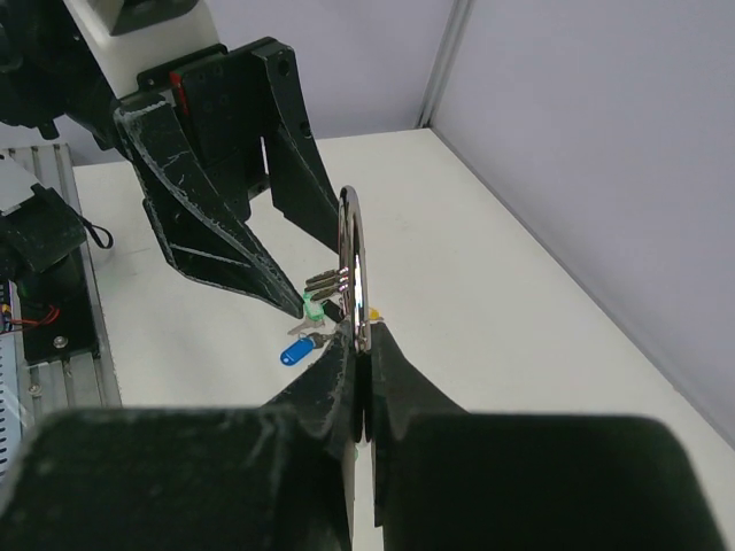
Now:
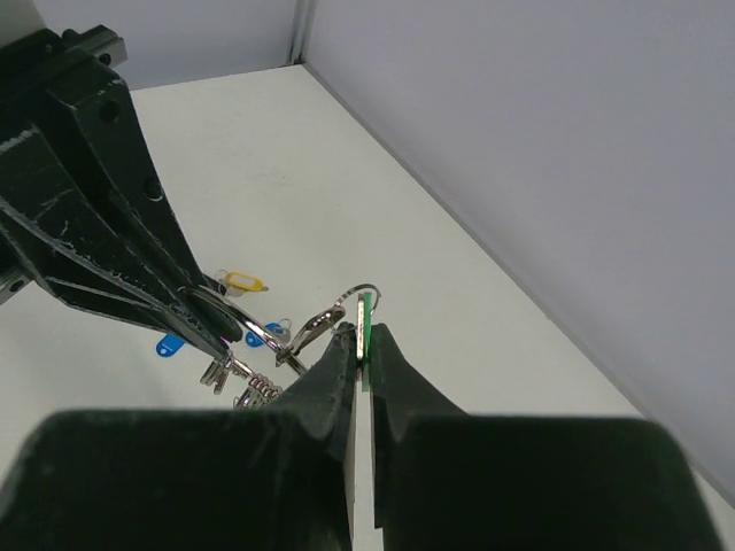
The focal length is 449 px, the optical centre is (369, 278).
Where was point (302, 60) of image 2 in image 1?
[430, 124]
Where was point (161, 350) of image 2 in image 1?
[284, 359]
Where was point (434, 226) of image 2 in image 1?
[551, 281]
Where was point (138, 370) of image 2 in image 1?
[264, 375]
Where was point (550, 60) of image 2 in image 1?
[687, 118]
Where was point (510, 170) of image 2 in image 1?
[637, 228]
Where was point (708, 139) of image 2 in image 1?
out of view
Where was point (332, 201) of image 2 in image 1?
[450, 248]
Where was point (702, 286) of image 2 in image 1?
out of view
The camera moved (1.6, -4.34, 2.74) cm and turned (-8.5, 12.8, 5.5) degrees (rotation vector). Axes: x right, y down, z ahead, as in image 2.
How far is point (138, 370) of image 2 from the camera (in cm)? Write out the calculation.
Match in image 1: (264, 375)
Lens distortion: small
With the camera's turn undone = (264, 375) rotated by (8.5, -12.8, -5.5) degrees = (162, 327)
Parallax in y = 327 − 370 = -43 px
Pixels from centre = 327 − 278 = 49 px
Depth = (focal length × move down − pixels from centre × move ahead) ÷ parallax = (449 × (-4.34) − 49 × 2.74) ÷ (-43) = (-1948.66 − 134.26) ÷ (-43) = -2082.92 ÷ (-43) = 48.4 cm
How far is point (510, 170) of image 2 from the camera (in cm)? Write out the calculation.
Match in image 1: (637, 228)
Lens distortion: small
With the camera's turn undone = (637, 228) rotated by (8.5, -12.8, -5.5) degrees = (512, 148)
Parallax in y = 148 − 170 = -22 px
Pixels from centre = 148 − 278 = -130 px
Depth = (focal length × move down − pixels from centre × move ahead) ÷ parallax = (449 × (-4.34) − (-130) × 2.74) ÷ (-22) = (-1948.66 − (-356.2)) ÷ (-22) = -1592.46 ÷ (-22) = 72.4 cm
